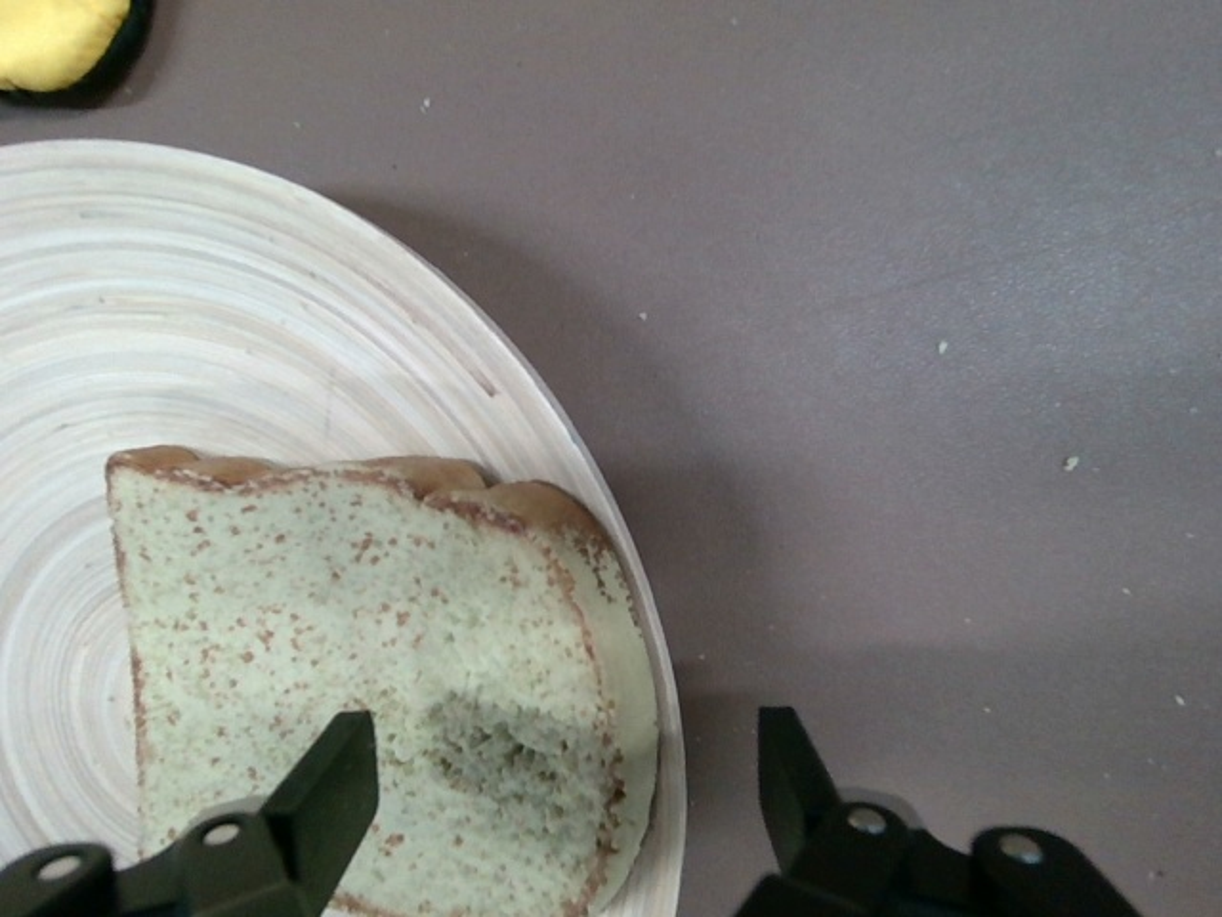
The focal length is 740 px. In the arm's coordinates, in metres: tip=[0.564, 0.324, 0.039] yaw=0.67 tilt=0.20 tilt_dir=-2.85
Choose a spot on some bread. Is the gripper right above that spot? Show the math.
Bread: at (382, 669)
Where the gripper would land: (566, 730)
Gap right in the image: about -0.043 m
Gap up in the image: about 0.012 m
Image right, in the arm's axes = (cos(yaw), sin(yaw)) = (cos(0.67), sin(0.67)) = (0.784, 0.621)
Image up, in the arm's axes = (-sin(yaw), cos(yaw)) = (-0.621, 0.784)
Move = gap right * image right + gap up * image up = -0.043 * (0.784, 0.621) + 0.012 * (-0.621, 0.784) = (-0.041, -0.017) m
Goal = tip + move = (0.564, 0.324) + (-0.041, -0.017) = (0.523, 0.307) m
Distance to move = sqrt((-0.041)^2 + (-0.017)^2) = 0.044 m
Lined up (within 0.02 m)? 0.044 >= 0.02, so no
